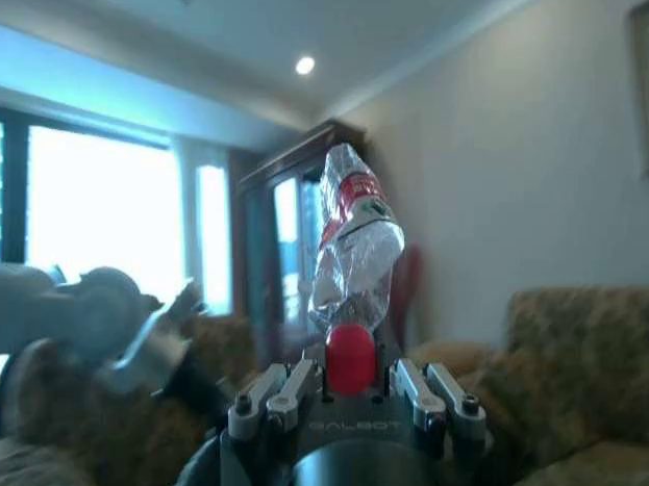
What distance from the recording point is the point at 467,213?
6.878ft

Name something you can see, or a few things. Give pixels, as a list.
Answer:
- bottle [353,247]

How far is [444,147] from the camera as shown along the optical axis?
221.7 centimetres

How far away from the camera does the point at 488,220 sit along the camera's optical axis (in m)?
2.00

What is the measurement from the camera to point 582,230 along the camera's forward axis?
5.439 ft

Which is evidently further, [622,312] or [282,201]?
[282,201]

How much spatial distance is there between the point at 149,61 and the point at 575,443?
261.4cm

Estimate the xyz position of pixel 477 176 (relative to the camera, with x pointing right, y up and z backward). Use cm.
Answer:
(93.8, 30.6, -205.5)

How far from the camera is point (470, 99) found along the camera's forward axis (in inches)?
82.66

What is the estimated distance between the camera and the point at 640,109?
1.51 m

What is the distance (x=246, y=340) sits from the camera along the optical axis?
1675 millimetres

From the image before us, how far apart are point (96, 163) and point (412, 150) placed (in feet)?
8.08

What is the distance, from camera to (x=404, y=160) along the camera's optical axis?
244.3 cm

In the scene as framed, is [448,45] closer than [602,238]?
No

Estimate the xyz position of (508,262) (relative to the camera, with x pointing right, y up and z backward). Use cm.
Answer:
(105.7, -8.5, -191.6)

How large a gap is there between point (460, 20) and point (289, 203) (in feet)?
5.07

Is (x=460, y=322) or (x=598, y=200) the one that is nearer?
(x=598, y=200)

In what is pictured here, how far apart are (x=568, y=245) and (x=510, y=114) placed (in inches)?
24.73
